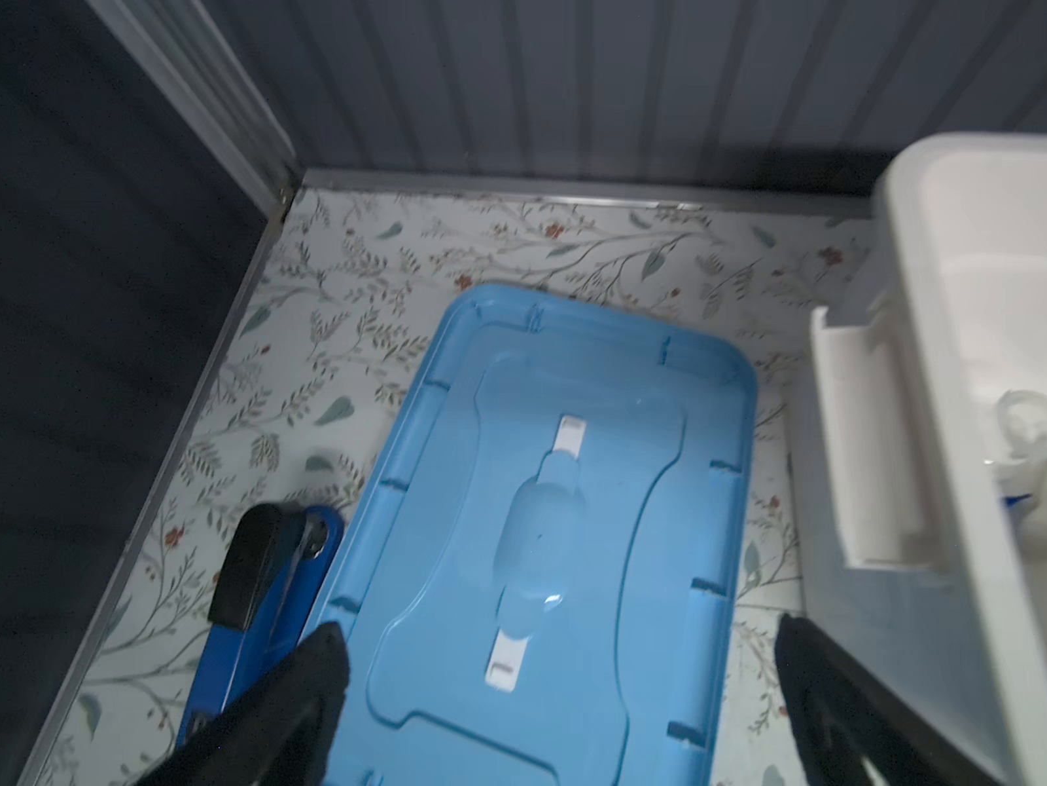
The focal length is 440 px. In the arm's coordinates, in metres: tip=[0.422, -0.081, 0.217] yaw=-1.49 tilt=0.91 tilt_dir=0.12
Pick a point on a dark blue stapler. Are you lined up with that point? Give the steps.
Dark blue stapler: at (260, 585)
Where the gripper would land if it went straight down: (575, 629)
Offset right in the picture ≈ -0.177 m
Offset up in the picture ≈ 0.023 m
Picture right, in the arm's axes = (cos(yaw), sin(yaw)) = (cos(-1.49), sin(-1.49)) = (0.081, -0.997)
Picture up, in the arm's axes = (-sin(yaw), cos(yaw)) = (0.997, 0.081)
Move = offset right × picture right + offset up × picture up = -0.177 × (0.081, -0.997) + 0.023 × (0.997, 0.081) = (0.009, 0.178) m
Goal = tip + move = (0.422, -0.081) + (0.009, 0.178) = (0.431, 0.097) m
Distance to move = √(0.009² + 0.178²) = 0.178 m
Lined up (within 0.02 m)? 0.178 ≥ 0.02, so no
